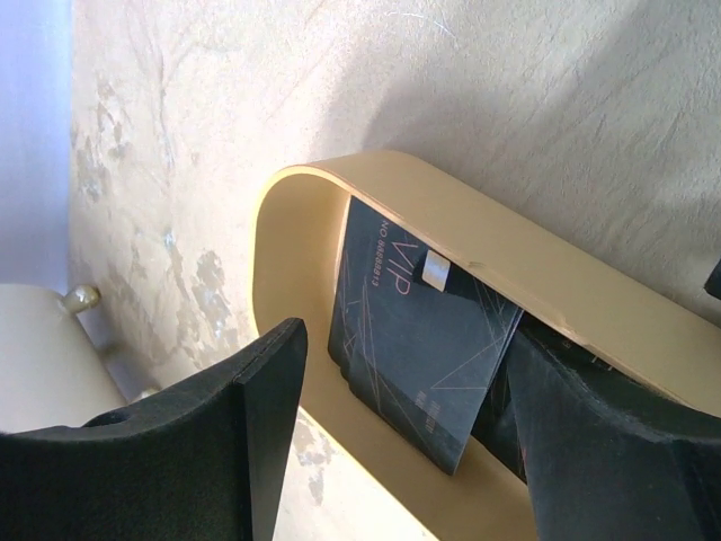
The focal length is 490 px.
front-most of point <19, 280>, point <545, 339> = point <545, 339>
front-most of point <570, 510>, point <343, 505> = point <570, 510>
front-most of point <653, 258>, point <189, 307> = point <653, 258>
point <172, 488> camera range = 7 centimetres
Euclidean point <189, 307>–point <172, 488> = 30 centimetres
direct distance point <570, 510>–point <653, 258> = 7 centimetres
